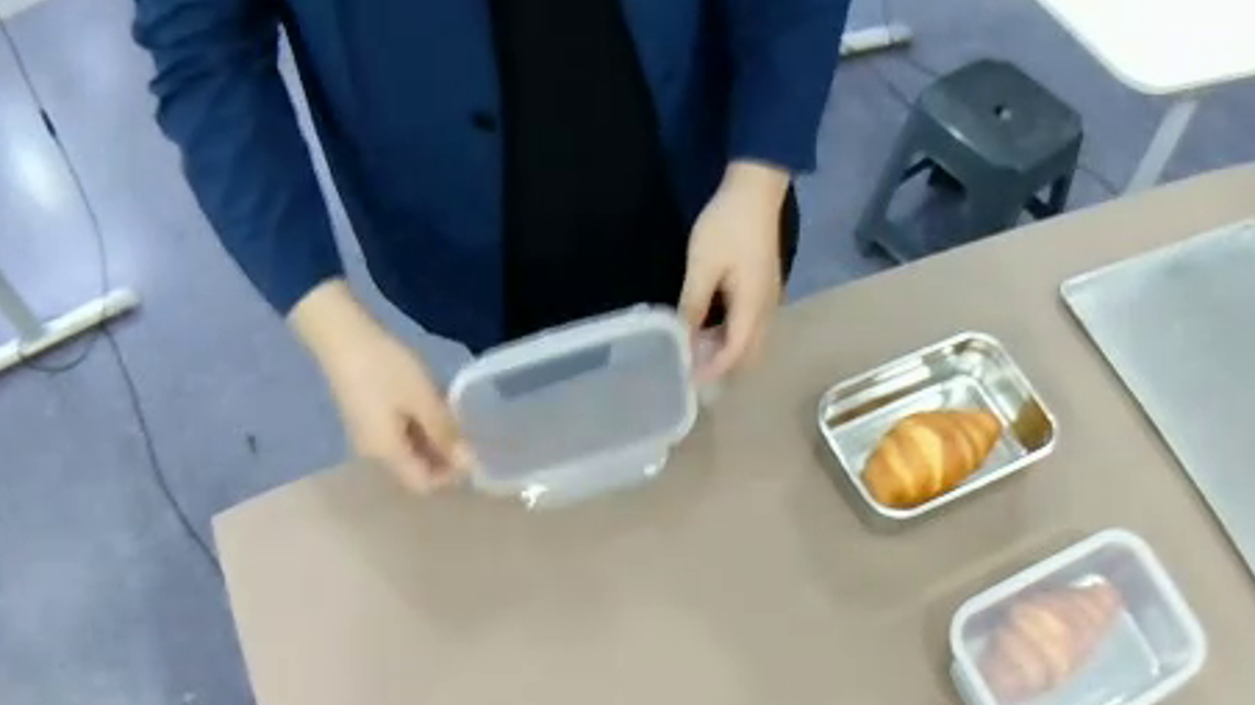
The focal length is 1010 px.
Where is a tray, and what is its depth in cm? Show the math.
Location: (962, 370)
Endpoints: (902, 356), (970, 492)
Size in pixels = √((970 − 902)² + (492 − 356)²) = 152 px
Physical size ≈ 12.7 cm
Depth = focal length × physical size ÷ size in pixels = 1010 × 12.7 ÷ 152 = 84.4 cm
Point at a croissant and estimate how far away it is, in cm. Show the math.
Location: (931, 451)
Endpoints: (912, 414), (948, 486)
Size in pixels = √((948 − 912)² + (486 − 414)²) = 80 px
Physical size ≈ 6.5 cm
Depth = focal length × physical size ÷ size in pixels = 1010 × 6.5 ÷ 80 = 82.1 cm
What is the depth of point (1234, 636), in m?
0.793
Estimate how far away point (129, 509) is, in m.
1.701
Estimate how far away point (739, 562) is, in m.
0.789
